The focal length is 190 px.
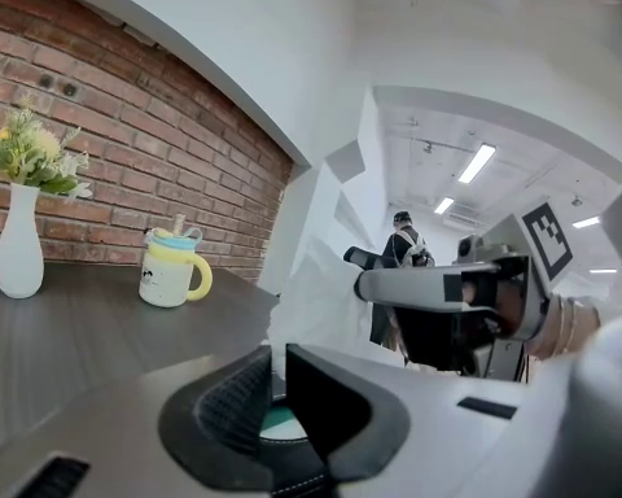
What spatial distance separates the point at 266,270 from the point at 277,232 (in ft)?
0.79

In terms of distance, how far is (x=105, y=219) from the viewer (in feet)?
1.20

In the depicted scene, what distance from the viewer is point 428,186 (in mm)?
4289

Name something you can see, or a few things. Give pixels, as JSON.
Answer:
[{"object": "tissue", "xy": [315, 258]}]

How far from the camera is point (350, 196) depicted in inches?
75.19

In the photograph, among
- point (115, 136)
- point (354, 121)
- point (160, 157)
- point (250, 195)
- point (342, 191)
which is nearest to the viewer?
point (115, 136)

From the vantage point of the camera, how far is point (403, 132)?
2.84 meters

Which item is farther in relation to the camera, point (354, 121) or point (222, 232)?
point (354, 121)

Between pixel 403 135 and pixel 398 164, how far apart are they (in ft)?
3.18

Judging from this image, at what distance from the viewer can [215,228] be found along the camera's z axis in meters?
0.77

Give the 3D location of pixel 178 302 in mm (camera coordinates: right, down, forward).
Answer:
(-306, 127, 381)

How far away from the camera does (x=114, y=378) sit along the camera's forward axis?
14.5cm

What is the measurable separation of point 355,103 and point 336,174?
0.47m

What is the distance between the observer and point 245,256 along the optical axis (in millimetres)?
1000

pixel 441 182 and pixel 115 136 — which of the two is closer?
pixel 115 136

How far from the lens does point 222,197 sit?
75.5cm

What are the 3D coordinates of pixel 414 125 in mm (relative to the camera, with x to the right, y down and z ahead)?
(1600, -1837, 2579)

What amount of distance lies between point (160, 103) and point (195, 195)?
13.34 inches
